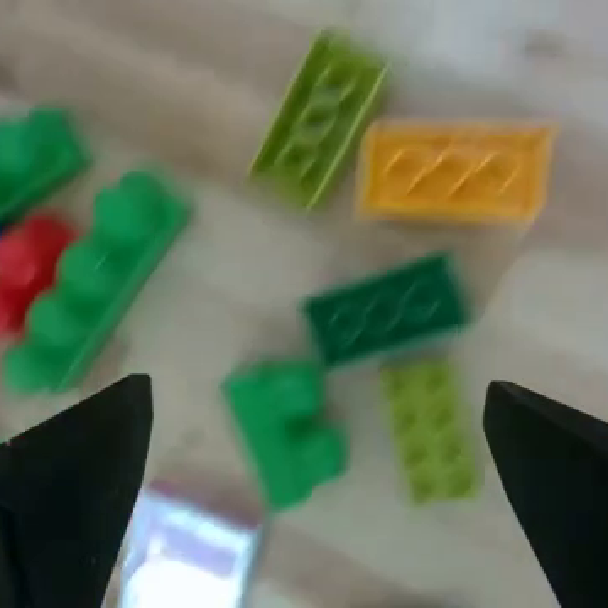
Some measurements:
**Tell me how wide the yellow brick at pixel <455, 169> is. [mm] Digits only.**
37

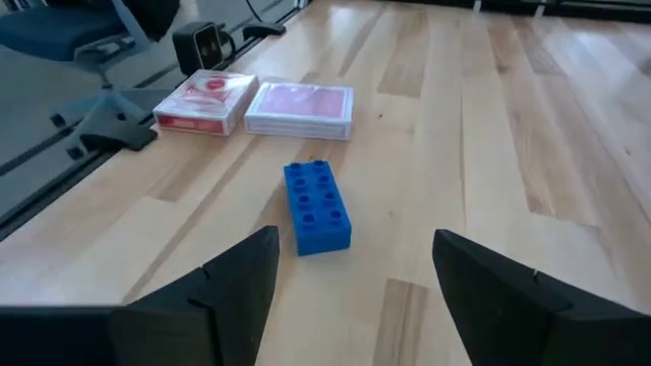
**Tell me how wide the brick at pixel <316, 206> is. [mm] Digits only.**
32

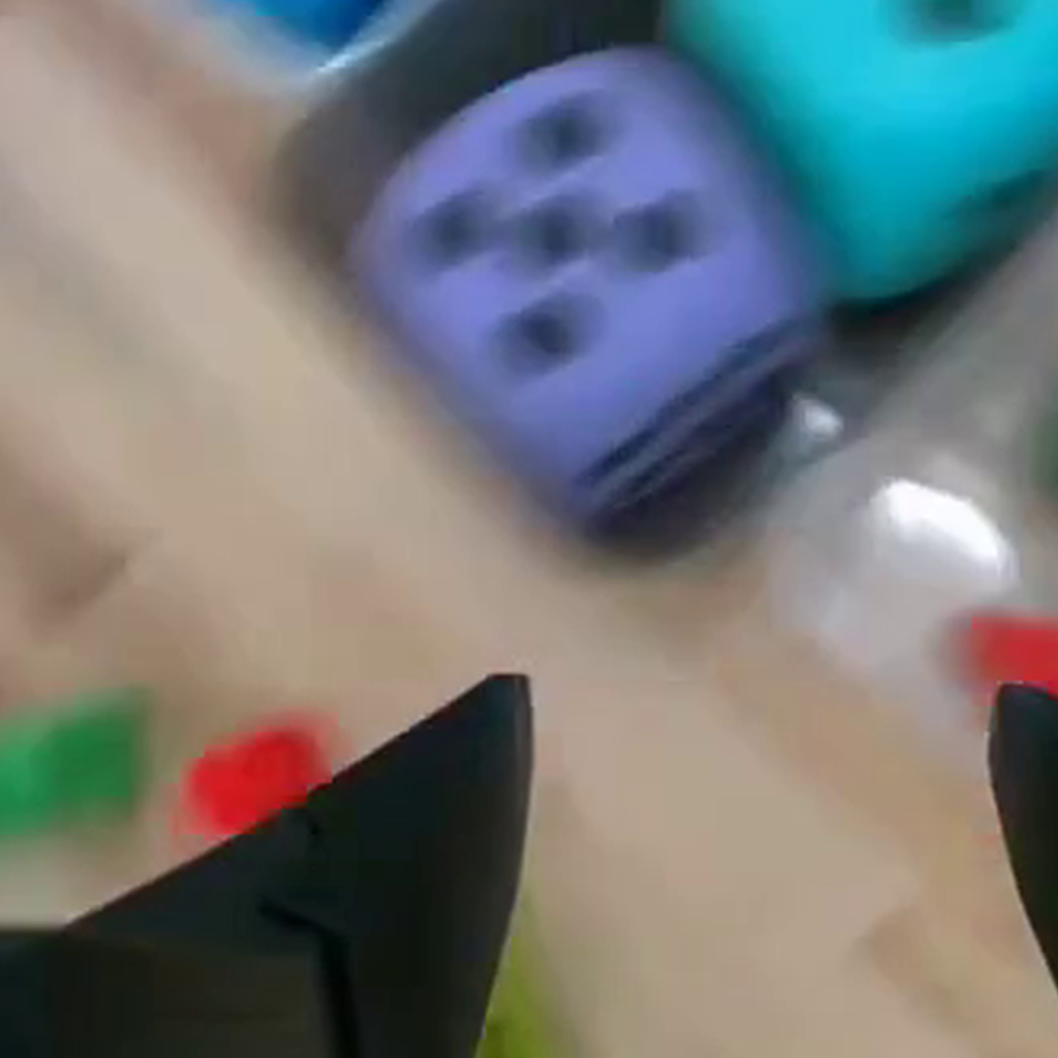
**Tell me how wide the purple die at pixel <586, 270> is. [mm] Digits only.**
87

